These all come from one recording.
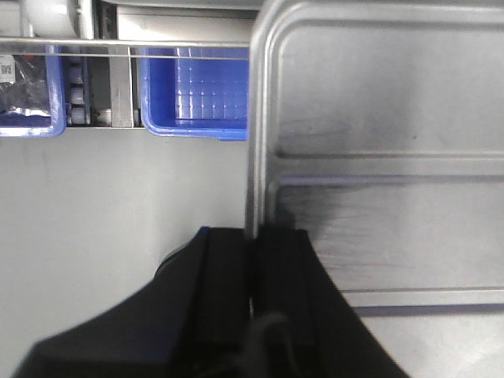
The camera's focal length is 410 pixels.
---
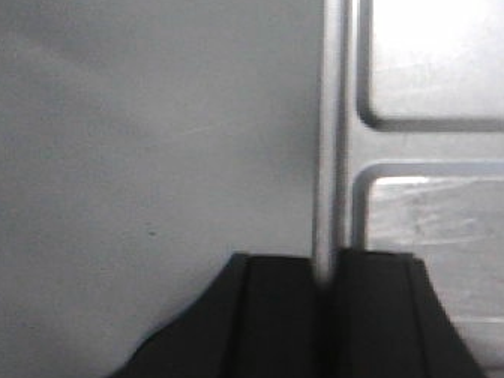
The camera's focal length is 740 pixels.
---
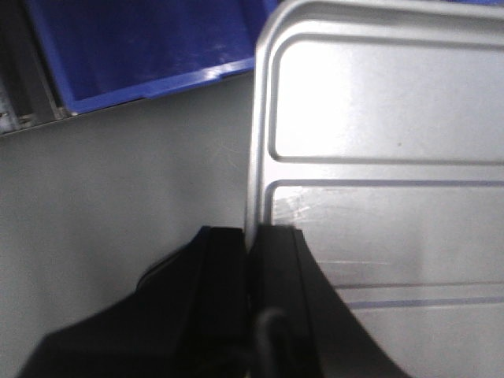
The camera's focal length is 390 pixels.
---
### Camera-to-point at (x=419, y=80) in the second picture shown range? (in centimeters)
12.5

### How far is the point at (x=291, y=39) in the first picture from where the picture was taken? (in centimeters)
11.1

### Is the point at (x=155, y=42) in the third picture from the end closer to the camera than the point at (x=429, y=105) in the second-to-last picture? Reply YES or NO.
NO

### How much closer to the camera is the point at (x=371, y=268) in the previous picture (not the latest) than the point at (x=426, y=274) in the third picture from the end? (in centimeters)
3.2

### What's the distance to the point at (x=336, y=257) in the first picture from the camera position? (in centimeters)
13.6

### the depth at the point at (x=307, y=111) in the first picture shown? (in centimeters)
11.9

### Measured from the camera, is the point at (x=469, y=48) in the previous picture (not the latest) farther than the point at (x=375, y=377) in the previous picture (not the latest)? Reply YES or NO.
YES

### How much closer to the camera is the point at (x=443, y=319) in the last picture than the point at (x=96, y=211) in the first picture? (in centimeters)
75.2

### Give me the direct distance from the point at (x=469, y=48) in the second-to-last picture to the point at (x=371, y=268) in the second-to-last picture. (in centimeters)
4.4

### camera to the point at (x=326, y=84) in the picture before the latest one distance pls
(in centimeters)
12.7

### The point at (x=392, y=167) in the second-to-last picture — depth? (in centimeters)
12.8

